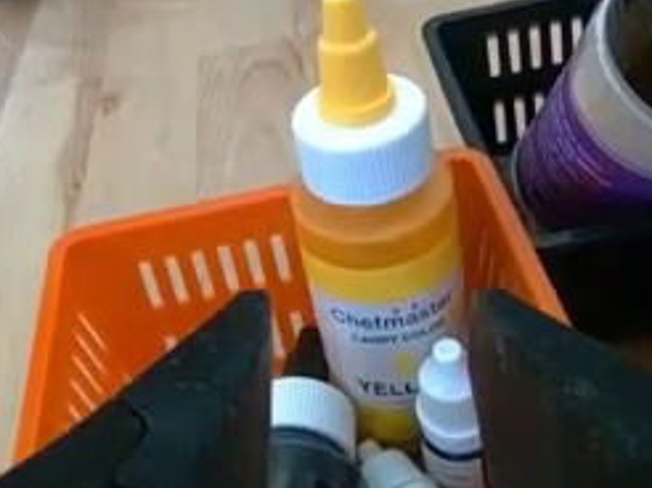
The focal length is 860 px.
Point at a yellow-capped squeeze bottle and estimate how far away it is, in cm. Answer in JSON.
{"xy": [367, 226], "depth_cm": 17.0}
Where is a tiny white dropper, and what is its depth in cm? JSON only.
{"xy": [449, 417], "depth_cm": 18.2}
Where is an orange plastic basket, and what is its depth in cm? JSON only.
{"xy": [128, 285], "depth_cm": 22.6}
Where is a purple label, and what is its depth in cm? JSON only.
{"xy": [600, 157], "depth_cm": 19.1}
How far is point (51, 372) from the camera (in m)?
0.188
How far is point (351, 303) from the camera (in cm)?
18.3
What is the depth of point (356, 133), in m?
0.165
